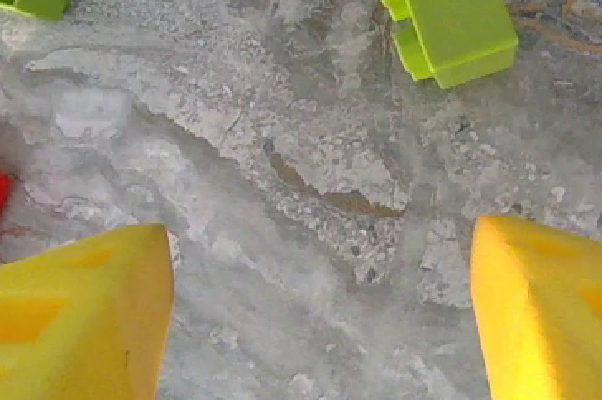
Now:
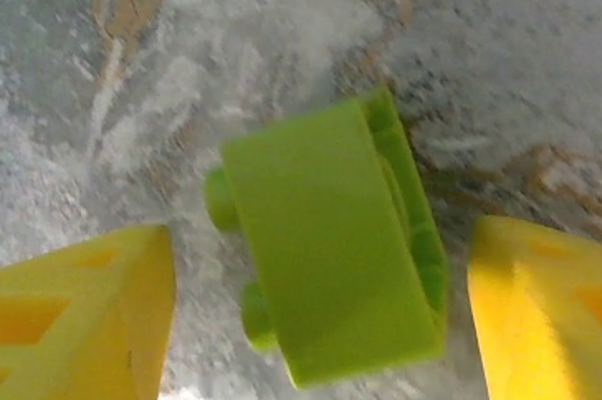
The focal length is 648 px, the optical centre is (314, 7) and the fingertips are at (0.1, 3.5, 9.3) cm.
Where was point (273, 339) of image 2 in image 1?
[420, 46]
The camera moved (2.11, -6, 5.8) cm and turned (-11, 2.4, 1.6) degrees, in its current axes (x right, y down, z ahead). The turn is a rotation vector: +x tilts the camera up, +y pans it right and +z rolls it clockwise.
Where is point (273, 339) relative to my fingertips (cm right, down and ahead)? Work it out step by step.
Same point in image 1: (420, 46)
Lens distortion: small
With the camera's turn undone = (420, 46) rotated by (11, -2.4, -1.6) degrees = (392, -81)
Parallax in y = -81 − 339 = -420 px
Pixels from centre = -81 − 7 = -88 px
Depth = (focal length × move down − pixels from centre × move ahead) ÷ parallax = (648 × (-6) − (-88) × 5.8) ÷ (-420) = (-3888 − (-510.4)) ÷ (-420) = -3377.6 ÷ (-420) = 8.0 cm
Right of the camera = (x − centre x) × depth ÷ focal length = (273 − 314) × 8.0 ÷ 648 = -0.5 cm
Down from the camera = (y − centre y) × depth ÷ focal length = (339 − 7) × 8.0 ÷ 648 = 4.1 cm
Offset = (right, down, depth) − fingertips = (-0.5, 4.1, 8.0) − (0.1, 3.5, 9.3) = (-0.6, 0.6, -1.3) cm
Between the fingers? yes
